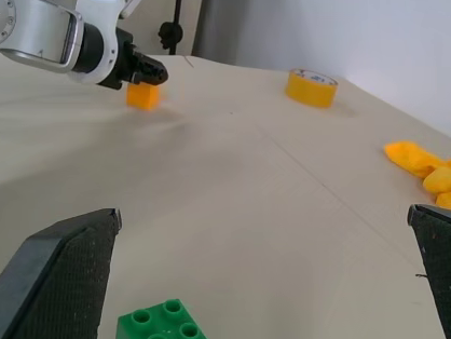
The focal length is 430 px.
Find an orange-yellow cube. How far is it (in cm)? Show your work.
Position in the image: (141, 95)
Opposite edges: (126, 96), (158, 96)
Size in pixels = 158 - 126 = 32 px
True size ≈ 3.8 cm
Distance = focal length × true size / size in pixels = 430 × 3.8 / 32 = 51.1 cm
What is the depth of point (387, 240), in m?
0.385
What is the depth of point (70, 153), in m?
0.384
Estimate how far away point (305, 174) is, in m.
0.469
